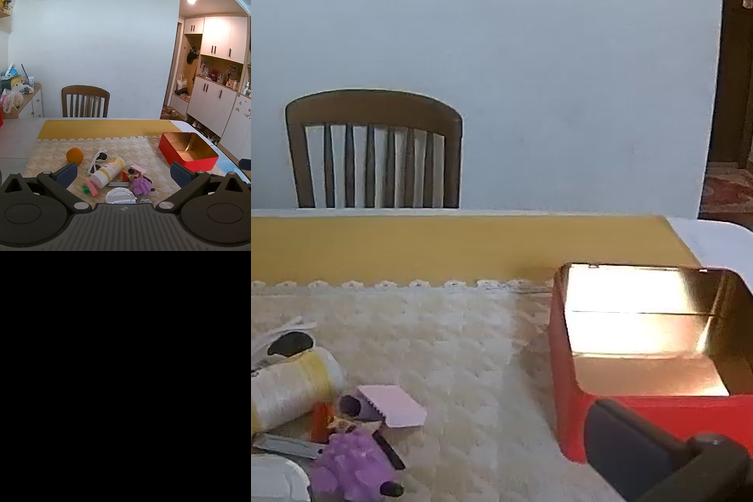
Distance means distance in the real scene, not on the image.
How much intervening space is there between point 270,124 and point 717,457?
1.428m

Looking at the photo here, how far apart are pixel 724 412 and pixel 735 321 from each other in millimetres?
169

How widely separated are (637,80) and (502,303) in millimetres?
1006

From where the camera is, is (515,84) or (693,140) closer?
(515,84)

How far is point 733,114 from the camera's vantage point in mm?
3098

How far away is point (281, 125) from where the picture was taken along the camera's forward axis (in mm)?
1341

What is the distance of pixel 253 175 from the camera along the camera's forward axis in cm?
138.9

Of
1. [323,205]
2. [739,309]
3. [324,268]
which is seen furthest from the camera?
[323,205]

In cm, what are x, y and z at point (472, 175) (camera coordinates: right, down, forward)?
(-7.2, -19.0, 146.6)

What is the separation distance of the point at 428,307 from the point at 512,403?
0.156 metres

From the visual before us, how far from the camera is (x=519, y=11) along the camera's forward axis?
1.290m

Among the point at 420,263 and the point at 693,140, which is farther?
the point at 693,140

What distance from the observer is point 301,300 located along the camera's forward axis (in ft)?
1.852

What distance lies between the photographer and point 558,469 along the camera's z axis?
39.6cm

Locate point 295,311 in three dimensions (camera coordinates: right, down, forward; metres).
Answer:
(-0.203, 0.060, 0.549)

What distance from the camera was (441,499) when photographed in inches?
14.38

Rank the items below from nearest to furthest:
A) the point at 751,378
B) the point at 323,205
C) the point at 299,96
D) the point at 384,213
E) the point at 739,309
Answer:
the point at 751,378, the point at 739,309, the point at 384,213, the point at 299,96, the point at 323,205

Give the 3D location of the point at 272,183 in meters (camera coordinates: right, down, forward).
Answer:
(-0.583, -0.178, 1.407)

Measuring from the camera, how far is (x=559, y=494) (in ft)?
1.227

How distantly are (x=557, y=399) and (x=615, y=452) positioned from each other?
1.106ft

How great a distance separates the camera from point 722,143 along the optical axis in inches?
124.77

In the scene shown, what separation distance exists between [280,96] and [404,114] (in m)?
0.332

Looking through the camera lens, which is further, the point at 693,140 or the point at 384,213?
the point at 693,140
